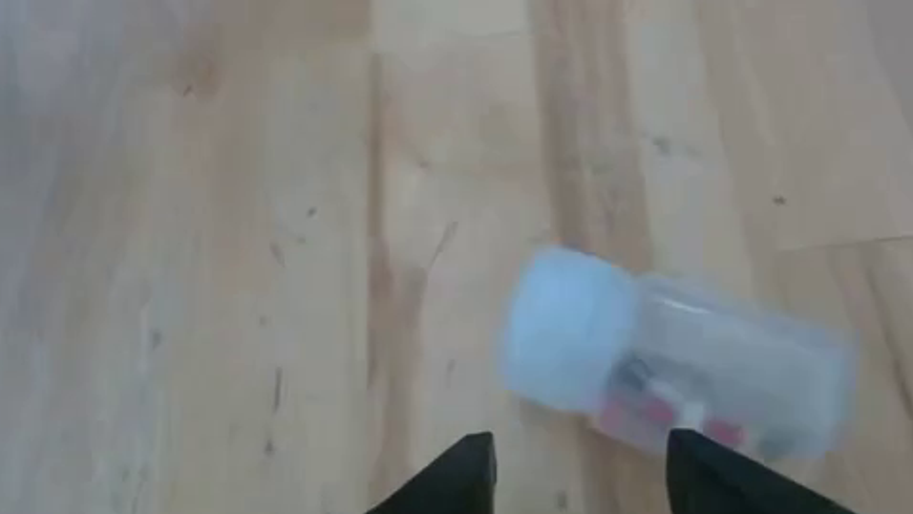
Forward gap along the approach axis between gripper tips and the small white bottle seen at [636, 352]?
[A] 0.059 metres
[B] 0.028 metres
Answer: B
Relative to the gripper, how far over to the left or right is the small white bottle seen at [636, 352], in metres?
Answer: Right by 0.014 metres.
